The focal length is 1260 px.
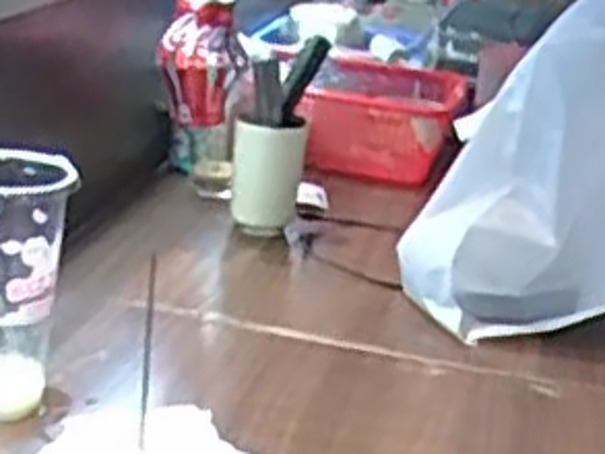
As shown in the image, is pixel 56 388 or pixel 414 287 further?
pixel 414 287

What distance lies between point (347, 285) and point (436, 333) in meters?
0.13

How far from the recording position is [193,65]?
127.9 centimetres

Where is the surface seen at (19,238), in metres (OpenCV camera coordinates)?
(-0.199, 0.008, 0.879)

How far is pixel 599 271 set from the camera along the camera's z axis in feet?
3.72

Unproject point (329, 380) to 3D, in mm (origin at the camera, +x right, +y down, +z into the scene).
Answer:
(22, 125, 1025)

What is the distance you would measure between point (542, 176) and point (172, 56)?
1.261 ft

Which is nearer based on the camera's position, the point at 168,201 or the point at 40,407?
the point at 40,407

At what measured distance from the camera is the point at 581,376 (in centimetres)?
106.9

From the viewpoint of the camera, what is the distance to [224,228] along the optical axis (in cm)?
134.1

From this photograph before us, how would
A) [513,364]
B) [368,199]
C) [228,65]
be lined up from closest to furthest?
[513,364] < [228,65] < [368,199]

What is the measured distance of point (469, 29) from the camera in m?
1.96

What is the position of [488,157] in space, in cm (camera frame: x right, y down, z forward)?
(16.9, -6.3, 115.9)

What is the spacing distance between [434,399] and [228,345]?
17.6 centimetres

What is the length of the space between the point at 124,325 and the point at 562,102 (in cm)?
43.8

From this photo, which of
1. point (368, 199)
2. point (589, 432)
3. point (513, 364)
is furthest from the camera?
point (368, 199)

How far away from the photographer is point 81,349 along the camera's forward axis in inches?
39.94

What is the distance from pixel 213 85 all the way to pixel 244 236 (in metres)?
0.16

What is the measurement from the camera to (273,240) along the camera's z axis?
52.10 inches

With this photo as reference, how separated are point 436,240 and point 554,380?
6.96 inches

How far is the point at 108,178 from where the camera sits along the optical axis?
140.8cm

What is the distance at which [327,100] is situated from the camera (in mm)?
1609

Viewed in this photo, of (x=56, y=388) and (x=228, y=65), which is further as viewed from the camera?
(x=228, y=65)
